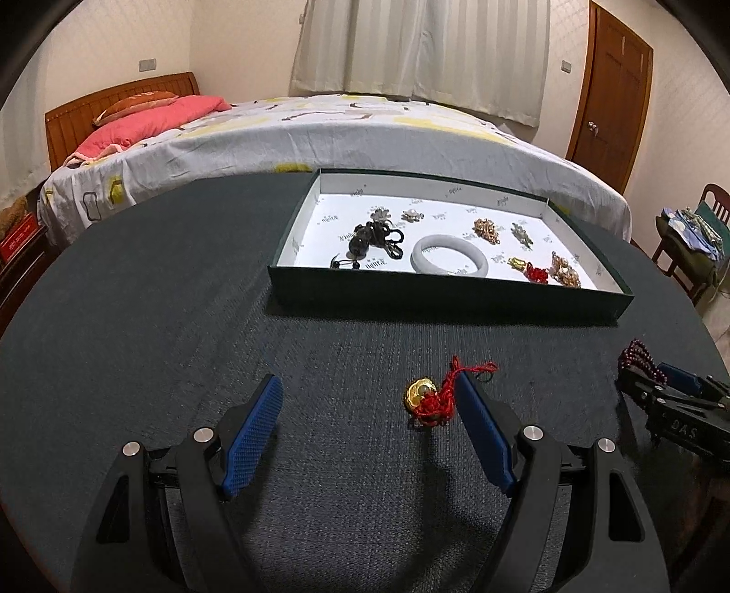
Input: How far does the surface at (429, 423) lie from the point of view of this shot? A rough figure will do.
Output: About 14 centimeters.
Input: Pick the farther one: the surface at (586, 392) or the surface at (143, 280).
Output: The surface at (143, 280).
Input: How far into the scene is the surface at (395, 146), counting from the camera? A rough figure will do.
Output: About 46 centimeters.
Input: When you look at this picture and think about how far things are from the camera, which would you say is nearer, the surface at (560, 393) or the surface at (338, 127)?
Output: The surface at (560, 393).
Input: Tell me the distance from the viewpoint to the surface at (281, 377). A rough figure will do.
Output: About 15 centimeters.
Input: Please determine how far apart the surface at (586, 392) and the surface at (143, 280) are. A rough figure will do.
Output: About 39 centimeters.
